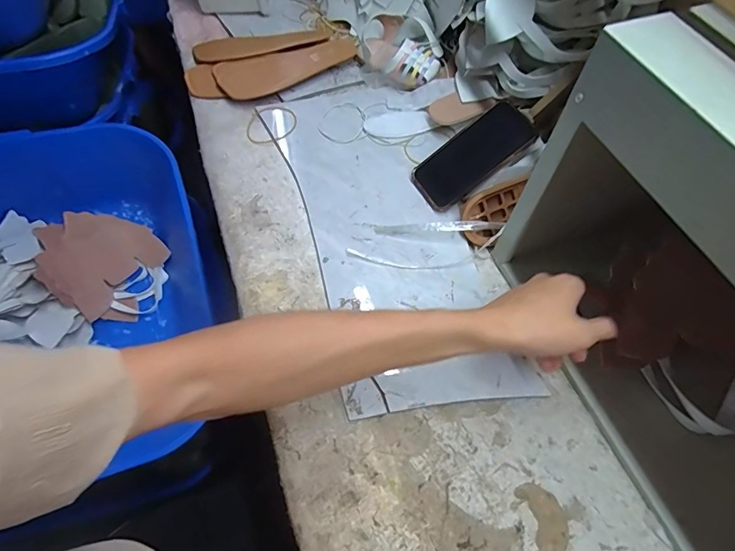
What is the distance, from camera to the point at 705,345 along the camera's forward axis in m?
0.452

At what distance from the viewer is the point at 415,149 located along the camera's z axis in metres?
0.588

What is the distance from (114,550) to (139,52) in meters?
1.023

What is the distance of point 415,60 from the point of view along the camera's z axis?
0.616m

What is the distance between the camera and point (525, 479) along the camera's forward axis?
398 mm

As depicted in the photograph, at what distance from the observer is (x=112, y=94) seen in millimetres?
829

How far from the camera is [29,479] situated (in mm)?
212

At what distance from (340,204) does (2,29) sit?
2.085 ft

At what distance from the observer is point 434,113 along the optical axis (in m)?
0.592

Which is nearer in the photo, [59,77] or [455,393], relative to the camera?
[455,393]

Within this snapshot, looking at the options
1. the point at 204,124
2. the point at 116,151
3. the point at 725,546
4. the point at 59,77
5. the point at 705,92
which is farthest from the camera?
the point at 116,151

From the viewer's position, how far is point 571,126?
336 mm

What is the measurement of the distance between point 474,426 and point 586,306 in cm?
15.9

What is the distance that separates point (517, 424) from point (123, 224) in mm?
775

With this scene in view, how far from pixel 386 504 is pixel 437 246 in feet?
0.926

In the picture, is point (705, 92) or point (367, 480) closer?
point (705, 92)

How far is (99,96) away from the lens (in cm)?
81.1

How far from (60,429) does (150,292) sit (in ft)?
2.172

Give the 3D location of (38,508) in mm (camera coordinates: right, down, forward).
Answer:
(-177, 125, 230)

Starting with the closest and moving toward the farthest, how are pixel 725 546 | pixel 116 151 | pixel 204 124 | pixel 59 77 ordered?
1. pixel 725 546
2. pixel 204 124
3. pixel 59 77
4. pixel 116 151

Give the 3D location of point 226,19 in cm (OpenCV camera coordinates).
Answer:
(-23.8, -43.5, 72.4)

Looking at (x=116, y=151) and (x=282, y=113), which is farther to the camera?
(x=116, y=151)

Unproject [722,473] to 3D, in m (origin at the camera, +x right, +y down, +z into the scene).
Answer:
(0.349, 0.195, 0.418)
